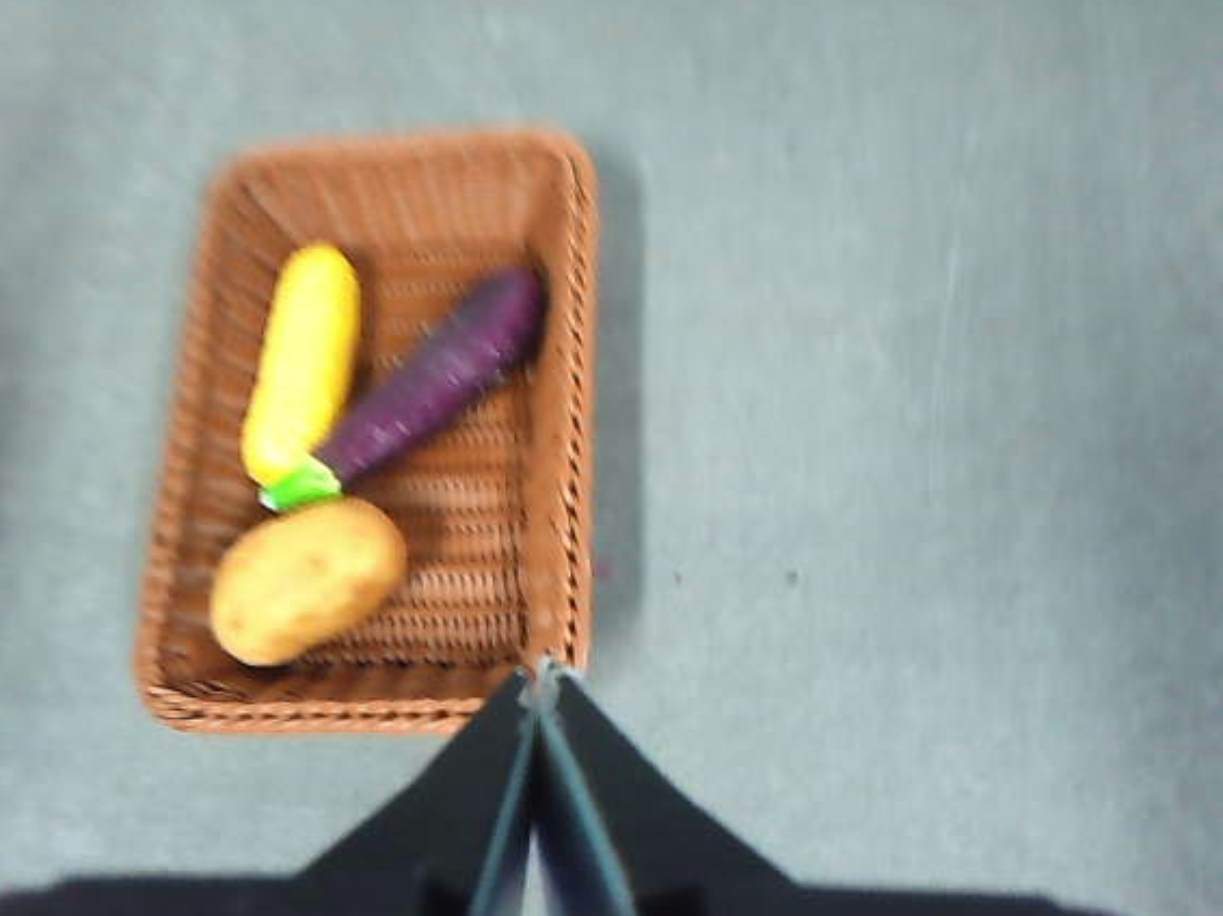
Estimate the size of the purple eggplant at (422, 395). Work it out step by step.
True size ≈ 15.5 cm
Edges: (309, 502), (542, 283)
Size in pixels = √((542 − 309)² + (502 − 283)²) = 320 px
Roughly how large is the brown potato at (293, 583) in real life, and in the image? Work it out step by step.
True size ≈ 9.0 cm
Edges: (210, 625), (399, 531)
Size in pixels = √((399 − 210)² + (625 − 531)²) = 211 px
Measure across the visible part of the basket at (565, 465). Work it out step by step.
True size ≈ 19.1 cm
Edges: (169, 426), (588, 433)
Size in pixels = √((588 − 169)² + (433 − 426)²) = 419 px
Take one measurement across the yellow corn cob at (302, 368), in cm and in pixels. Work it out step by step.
True size ≈ 4.6 cm
Edges: (259, 358), (352, 380)
Size in pixels = √((352 − 259)² + (380 − 358)²) = 96 px
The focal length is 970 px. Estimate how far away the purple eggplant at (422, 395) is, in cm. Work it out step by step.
Distance = focal length × true size / size in pixels = 970 × 15.5 / 320 = 47.0 cm
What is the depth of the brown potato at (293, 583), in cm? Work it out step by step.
Distance = focal length × true size / size in pixels = 970 × 9.0 / 211 = 41.4 cm
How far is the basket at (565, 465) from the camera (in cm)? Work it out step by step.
Distance = focal length × true size / size in pixels = 970 × 19.1 / 419 = 44.2 cm
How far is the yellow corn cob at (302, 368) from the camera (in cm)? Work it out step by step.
Distance = focal length × true size / size in pixels = 970 × 4.6 / 96 = 46.5 cm
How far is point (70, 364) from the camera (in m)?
0.532
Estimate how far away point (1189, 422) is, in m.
0.460
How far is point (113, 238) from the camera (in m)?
0.556
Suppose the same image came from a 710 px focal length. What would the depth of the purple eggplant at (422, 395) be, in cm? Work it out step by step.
Distance = focal length × true size / size in pixels = 710 × 15.5 / 320 = 34.4 cm
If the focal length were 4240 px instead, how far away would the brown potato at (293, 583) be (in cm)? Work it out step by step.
Distance = focal length × true size / size in pixels = 4240 × 9.0 / 211 = 180.9 cm
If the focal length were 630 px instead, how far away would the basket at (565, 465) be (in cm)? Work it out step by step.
Distance = focal length × true size / size in pixels = 630 × 19.1 / 419 = 28.7 cm
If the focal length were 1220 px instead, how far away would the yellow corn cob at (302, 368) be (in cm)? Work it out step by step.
Distance = focal length × true size / size in pixels = 1220 × 4.6 / 96 = 58.5 cm
